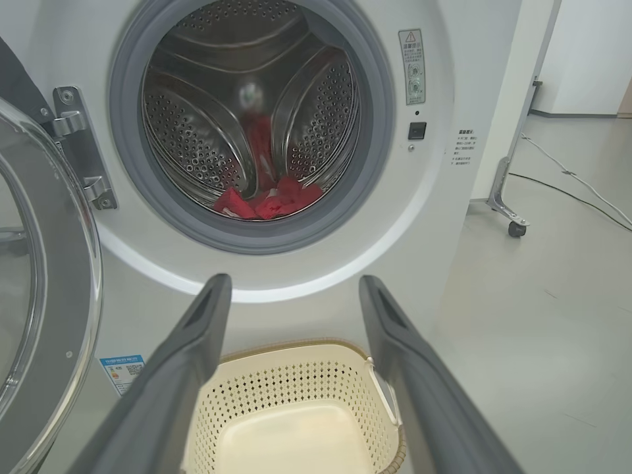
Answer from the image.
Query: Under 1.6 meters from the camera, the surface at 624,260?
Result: Yes
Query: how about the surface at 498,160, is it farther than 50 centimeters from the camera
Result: Yes
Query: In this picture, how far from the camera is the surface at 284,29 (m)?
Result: 0.532 meters
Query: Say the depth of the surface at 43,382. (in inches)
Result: 9.9 inches
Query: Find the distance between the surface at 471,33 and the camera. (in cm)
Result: 33.0 centimeters
